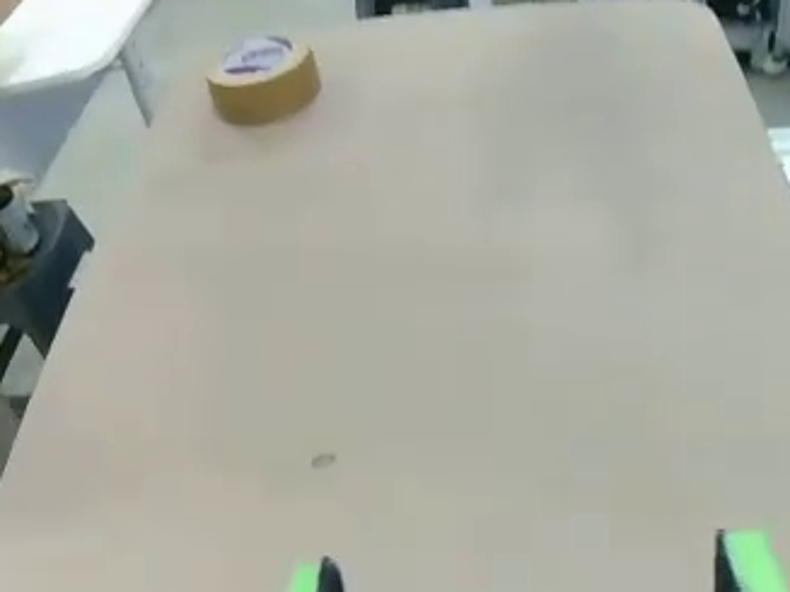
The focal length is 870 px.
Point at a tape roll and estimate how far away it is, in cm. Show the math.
Position in the image: (264, 80)
Edge pixels: (210, 93), (315, 66)
Apparent span = √((315 - 210)² + (93 - 66)²) = 108 px
Actual span ≈ 10.6 cm
Depth = focal length × actual span / apparent span = 870 × 10.6 / 108 = 85.4 cm
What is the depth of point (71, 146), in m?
2.556
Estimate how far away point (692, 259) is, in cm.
63.6
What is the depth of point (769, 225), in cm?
65.0
